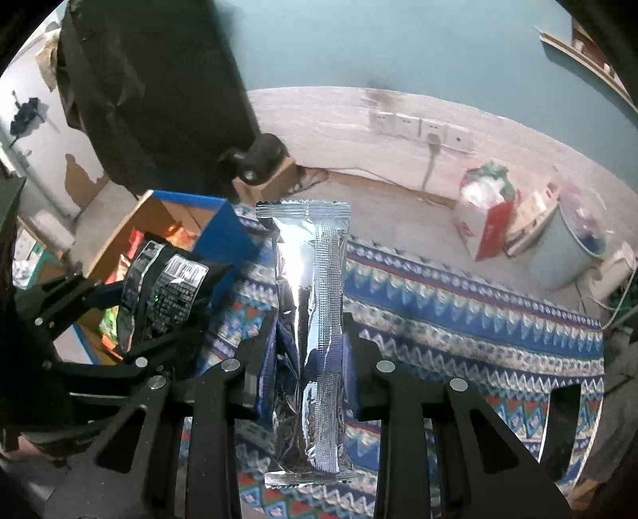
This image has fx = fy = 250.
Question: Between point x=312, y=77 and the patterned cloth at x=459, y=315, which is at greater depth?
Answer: point x=312, y=77

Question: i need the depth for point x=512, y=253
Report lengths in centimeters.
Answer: 62.7 centimeters

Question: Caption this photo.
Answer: A black gripper holds a shiny silver packet above a room with a patterned cloth.

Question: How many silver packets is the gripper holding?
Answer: The gripper is holding one silver packet.

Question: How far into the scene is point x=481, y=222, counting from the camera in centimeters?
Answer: 54.3 centimeters

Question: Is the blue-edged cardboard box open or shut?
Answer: The box is open, with packets inside it.

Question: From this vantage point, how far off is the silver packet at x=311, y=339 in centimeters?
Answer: 9.7 centimeters

